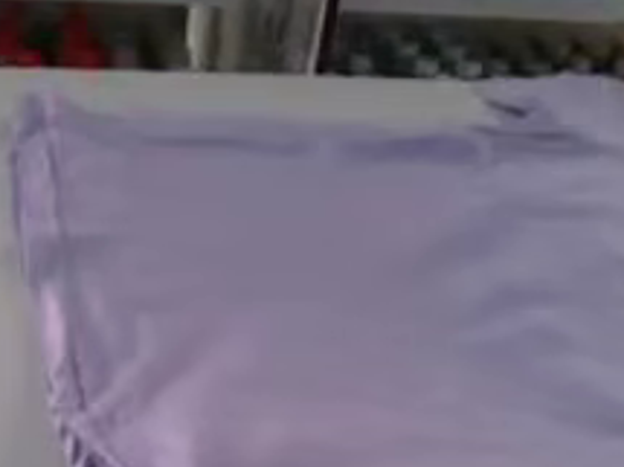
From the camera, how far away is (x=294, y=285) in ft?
1.463

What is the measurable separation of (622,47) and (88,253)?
1.320 metres

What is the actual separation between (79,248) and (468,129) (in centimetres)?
30.0

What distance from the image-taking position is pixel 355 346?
415 millimetres

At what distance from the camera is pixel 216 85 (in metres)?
0.652

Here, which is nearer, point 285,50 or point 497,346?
point 497,346

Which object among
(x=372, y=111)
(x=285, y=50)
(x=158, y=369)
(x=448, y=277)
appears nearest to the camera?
(x=158, y=369)

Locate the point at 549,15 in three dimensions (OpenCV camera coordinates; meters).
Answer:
(0.293, -0.274, 1.303)

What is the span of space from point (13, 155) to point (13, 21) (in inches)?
29.89

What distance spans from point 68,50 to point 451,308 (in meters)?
0.867

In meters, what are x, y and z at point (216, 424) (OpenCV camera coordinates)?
(-0.036, 0.071, 0.348)

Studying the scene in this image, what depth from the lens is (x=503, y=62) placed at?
4.889 feet

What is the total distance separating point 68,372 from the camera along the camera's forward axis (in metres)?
0.354

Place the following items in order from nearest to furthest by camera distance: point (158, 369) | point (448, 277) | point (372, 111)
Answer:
point (158, 369)
point (448, 277)
point (372, 111)

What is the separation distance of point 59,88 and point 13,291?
0.230 m

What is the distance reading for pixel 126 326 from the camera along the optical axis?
39.3cm

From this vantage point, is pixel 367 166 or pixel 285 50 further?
pixel 285 50

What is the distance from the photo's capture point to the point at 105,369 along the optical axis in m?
0.365

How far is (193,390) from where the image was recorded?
1.195ft

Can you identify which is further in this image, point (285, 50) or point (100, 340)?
point (285, 50)

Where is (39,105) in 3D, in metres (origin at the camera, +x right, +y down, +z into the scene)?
(-0.159, -0.074, 0.541)

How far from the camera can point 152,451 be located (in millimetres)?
330

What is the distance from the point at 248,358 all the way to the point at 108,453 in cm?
8.4
